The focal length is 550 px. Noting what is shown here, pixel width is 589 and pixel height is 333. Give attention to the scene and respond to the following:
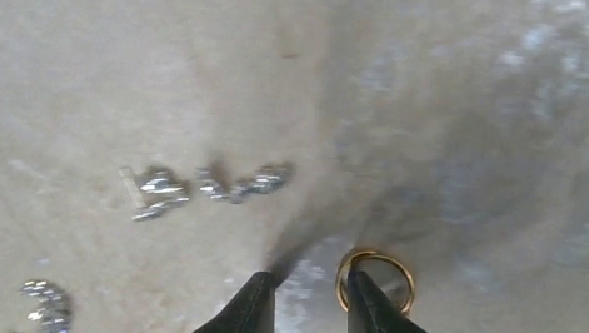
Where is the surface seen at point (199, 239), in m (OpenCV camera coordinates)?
(-0.026, 0.020, 0.149)

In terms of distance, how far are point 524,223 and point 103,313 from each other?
12.4 cm

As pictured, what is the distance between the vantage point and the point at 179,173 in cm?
14.1

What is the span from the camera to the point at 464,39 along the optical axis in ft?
0.393

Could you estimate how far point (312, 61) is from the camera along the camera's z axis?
0.413ft

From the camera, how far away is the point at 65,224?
153 mm

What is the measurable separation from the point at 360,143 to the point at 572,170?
0.168ft

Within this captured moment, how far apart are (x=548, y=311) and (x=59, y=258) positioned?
140mm

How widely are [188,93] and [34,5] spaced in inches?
1.52

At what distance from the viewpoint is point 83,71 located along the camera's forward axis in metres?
0.134

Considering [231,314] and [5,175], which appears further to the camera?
[5,175]

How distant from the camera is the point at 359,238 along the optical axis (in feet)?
0.469

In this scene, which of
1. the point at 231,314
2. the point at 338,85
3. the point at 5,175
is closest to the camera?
the point at 231,314

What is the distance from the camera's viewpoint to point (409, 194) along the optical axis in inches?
5.35

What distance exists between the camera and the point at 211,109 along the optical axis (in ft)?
0.438

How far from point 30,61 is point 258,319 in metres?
0.083

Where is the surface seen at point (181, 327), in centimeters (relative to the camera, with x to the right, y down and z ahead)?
(-3.4, 4.9, 16.3)

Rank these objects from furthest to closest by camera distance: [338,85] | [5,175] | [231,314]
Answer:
[5,175] > [338,85] > [231,314]

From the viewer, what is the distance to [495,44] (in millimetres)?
119

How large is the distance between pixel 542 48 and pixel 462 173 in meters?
0.033

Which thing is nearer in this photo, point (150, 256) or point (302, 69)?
point (302, 69)

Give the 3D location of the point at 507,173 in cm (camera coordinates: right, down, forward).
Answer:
(5.2, 0.2, 13.0)
